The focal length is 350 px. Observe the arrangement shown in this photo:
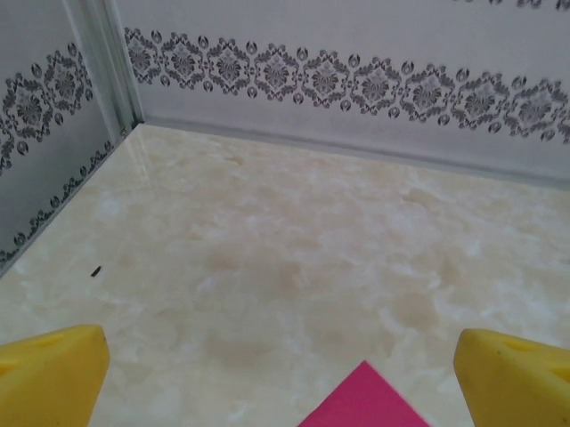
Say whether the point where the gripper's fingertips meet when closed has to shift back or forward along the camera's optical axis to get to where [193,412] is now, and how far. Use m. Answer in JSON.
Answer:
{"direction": "forward", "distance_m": 0.137}

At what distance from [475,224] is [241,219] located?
24.0 centimetres

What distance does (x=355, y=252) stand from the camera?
1.078 feet

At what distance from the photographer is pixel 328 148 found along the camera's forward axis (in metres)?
0.46

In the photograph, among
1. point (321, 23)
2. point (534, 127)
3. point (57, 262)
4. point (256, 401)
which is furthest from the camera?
point (534, 127)

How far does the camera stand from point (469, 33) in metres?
0.35

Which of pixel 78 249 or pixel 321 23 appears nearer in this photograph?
pixel 78 249

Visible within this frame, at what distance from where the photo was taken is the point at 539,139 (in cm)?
41.1

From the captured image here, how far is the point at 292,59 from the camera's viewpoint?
0.40m

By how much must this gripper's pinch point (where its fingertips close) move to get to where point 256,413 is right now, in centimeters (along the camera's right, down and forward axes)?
(-1.6, 9.7, 13.8)

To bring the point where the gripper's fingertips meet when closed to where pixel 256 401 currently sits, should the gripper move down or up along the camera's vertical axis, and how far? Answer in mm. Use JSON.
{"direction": "down", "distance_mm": 92}

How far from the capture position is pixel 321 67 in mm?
404

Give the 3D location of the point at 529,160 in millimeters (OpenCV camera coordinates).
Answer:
(311, -70, 431)

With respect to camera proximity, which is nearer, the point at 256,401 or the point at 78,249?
the point at 256,401

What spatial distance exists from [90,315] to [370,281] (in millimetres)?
231

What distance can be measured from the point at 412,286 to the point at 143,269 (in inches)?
9.25

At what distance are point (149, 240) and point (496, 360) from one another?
301 millimetres

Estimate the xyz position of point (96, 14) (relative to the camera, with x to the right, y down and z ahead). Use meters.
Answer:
(-0.204, -0.226, 0.387)

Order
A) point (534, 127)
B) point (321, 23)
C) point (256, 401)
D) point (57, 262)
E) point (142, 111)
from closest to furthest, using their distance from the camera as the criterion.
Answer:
point (256, 401)
point (57, 262)
point (321, 23)
point (534, 127)
point (142, 111)

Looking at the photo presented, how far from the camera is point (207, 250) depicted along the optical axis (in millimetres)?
322

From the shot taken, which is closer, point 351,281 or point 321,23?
point 351,281

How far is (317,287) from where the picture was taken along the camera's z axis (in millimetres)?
300

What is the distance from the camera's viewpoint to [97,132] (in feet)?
1.47

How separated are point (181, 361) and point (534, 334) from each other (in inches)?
10.93

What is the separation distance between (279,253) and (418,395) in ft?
0.51

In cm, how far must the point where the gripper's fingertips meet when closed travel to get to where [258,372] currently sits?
17.5

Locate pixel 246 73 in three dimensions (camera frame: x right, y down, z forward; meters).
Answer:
(-0.040, -0.175, 0.427)
